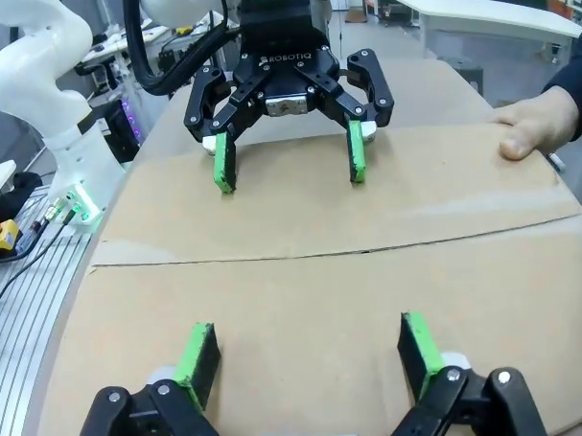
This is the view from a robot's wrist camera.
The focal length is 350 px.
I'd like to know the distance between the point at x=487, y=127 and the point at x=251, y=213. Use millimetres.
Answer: 215 millimetres
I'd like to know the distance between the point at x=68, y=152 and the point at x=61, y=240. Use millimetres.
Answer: 193 millimetres
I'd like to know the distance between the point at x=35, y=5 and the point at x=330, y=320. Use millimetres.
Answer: 665 millimetres
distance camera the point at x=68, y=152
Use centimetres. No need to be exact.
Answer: 53 centimetres
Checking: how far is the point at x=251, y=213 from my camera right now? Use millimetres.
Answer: 203 millimetres
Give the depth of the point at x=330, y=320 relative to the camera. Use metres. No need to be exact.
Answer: 0.15 metres
